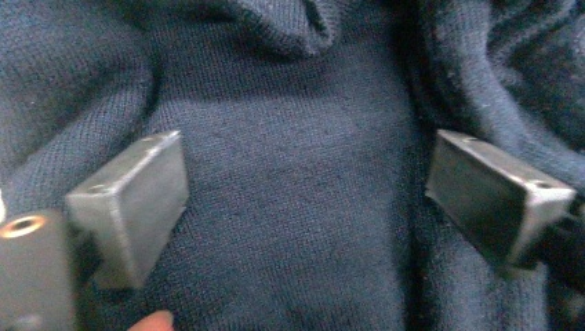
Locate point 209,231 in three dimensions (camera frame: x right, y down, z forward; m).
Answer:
(-0.028, 0.022, 0.101)

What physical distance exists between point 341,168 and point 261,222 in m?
0.037

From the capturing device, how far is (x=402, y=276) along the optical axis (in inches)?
4.78

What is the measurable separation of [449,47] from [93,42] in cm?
12.8

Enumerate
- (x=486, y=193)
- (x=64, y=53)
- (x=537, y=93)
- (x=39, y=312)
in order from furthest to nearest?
(x=537, y=93) → (x=64, y=53) → (x=486, y=193) → (x=39, y=312)

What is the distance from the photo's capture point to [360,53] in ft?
0.423

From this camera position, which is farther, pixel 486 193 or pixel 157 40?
pixel 157 40

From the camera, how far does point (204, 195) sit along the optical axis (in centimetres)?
10.1

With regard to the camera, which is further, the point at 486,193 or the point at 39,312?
the point at 486,193

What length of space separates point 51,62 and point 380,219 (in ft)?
0.420

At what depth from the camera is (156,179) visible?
0.252 feet

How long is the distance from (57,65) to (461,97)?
0.143 meters

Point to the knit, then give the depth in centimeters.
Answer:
(297, 207), 11.3 centimeters

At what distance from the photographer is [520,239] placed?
0.209 ft

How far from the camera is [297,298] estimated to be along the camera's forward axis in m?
0.111

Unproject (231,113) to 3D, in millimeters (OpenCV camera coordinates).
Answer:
(-23, -19, 114)

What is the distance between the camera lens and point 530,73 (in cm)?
12.7

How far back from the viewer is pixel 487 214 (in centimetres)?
7.2
